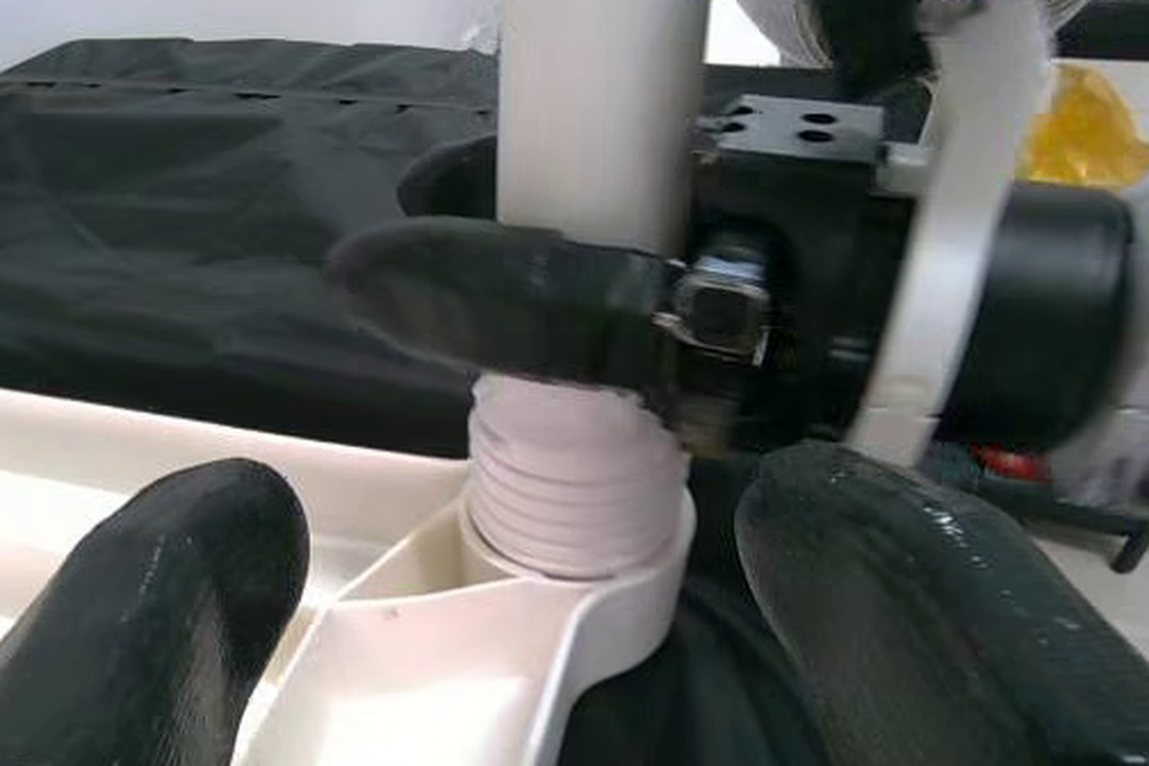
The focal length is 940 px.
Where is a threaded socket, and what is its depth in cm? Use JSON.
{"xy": [580, 498], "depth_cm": 19.5}
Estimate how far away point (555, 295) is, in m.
0.149
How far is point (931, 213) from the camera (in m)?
0.136
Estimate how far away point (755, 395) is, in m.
0.152
